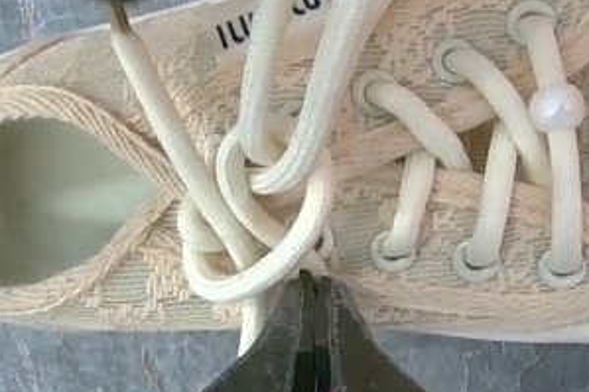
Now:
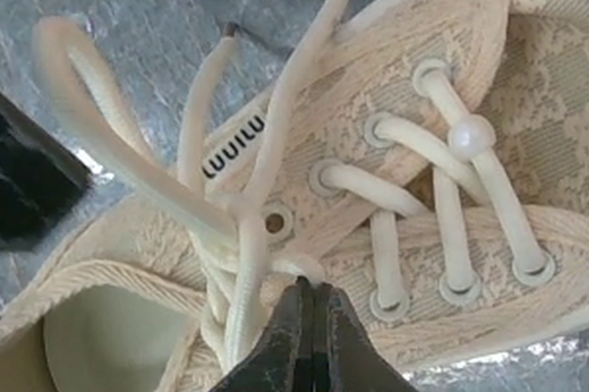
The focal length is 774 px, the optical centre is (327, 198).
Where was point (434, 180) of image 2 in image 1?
[493, 138]
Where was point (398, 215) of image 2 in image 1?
[440, 163]
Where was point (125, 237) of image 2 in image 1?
[107, 74]
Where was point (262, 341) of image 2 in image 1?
on the gripper
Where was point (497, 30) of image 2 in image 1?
out of view
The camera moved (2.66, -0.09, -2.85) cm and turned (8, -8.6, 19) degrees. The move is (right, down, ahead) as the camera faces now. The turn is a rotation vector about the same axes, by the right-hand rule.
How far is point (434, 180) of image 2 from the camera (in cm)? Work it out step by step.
Same point in image 1: (493, 138)
Lens distortion: small
Without the rotation = (493, 138) rotated by (-8, 8.6, -19) degrees = (604, 172)
Parallax in x = 604 - 434 = 170 px
Pixels from centre = 604 - 327 = 277 px
Depth = (focal length × move right - pixels from centre × move ahead) / parallax = (774 × 2.66 - 277 × (-2.85)) / 170 = (2058.84 - (-789.45)) / 170 = 2848.29 / 170 = 16.8 cm
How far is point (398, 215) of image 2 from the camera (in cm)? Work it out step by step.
Same point in image 1: (440, 163)
Lens distortion: small
Without the rotation = (440, 163) rotated by (-8, 8.6, -19) degrees = (560, 214)
Parallax in x = 560 - 398 = 162 px
Pixels from centre = 560 - 327 = 233 px
Depth = (focal length × move right - pixels from centre × move ahead) / parallax = (774 × 2.66 - 233 × (-2.85)) / 162 = (2058.84 - (-664.05)) / 162 = 2722.89 / 162 = 16.8 cm
